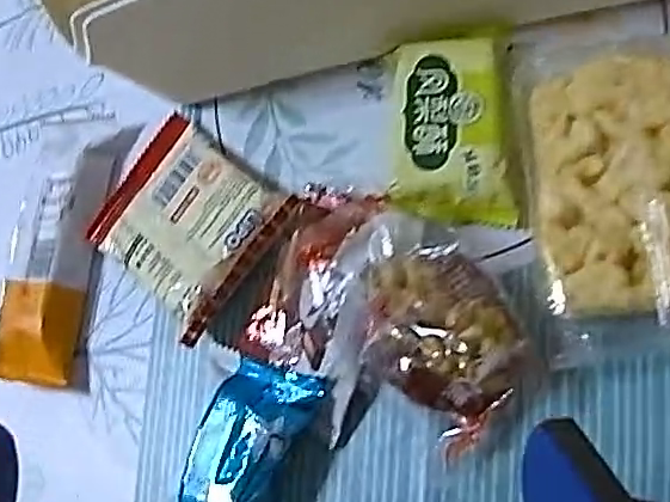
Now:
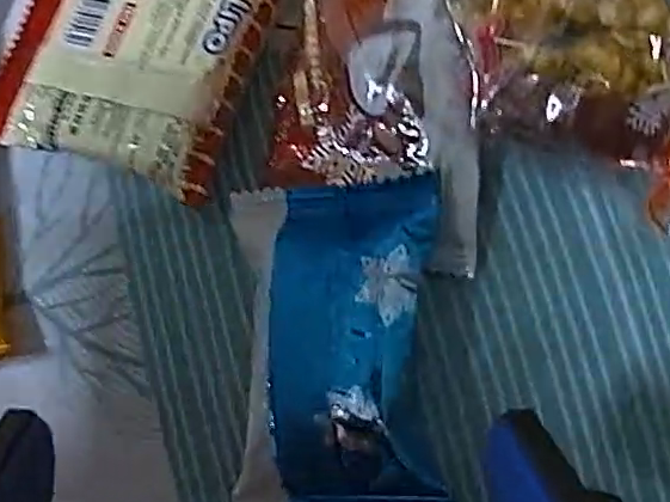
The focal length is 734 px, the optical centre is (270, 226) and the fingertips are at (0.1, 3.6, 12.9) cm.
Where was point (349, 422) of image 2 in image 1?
out of view
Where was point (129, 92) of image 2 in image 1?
[175, 254]
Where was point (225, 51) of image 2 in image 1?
[235, 250]
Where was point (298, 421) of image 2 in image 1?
[192, 494]
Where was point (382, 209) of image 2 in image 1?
[284, 391]
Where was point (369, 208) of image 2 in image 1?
[278, 387]
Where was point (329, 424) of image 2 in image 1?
out of view
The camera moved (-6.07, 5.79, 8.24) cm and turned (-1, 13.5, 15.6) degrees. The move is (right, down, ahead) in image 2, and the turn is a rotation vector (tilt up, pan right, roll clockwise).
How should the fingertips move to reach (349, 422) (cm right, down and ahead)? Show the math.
Same point in image 1: out of view, so can't triangulate
Depth by eye ≈ 14.0 cm
Right of the camera ≈ 1.6 cm
Down from the camera ≈ 3.9 cm
From the fingertips = (right, down, depth) - fingertips = (1.6, 3.9, 14.0) - (0.1, 3.6, 12.9) = (1.5, 0.3, 1.1) cm
Between the fingers? maybe
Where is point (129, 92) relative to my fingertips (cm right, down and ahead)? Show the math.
Same point in image 1: (175, 254)
Lens distortion: small
With the camera's turn undone = (175, 254) rotated by (1, -13.5, -15.6) degrees = (3, 293)
Shift in y = 293 - 92 = 201 px
Pixels from centre = 293 - 226 = 67 px
Depth = (focal length · move down - pixels from centre · move ahead) / shift = (734 · 5.79 - 67 · 8.24) / 201 = (4249.86 - 552.08) / 201 = 3697.78 / 201 = 18.4 cm
Right of the camera = (x - centre x) · depth / focal length = (129 - 270) · 18.4 / 734 = -3.5 cm
Down from the camera = (y - centre y) · depth / focal length = (92 - 226) · 18.4 / 734 = -3.4 cm
From the fingertips = (right, down, depth) - fingertips = (-3.5, -3.4, 18.4) - (0.1, 3.6, 12.9) = (-3.6, -7.0, 5.5) cm
Between the fingers? no
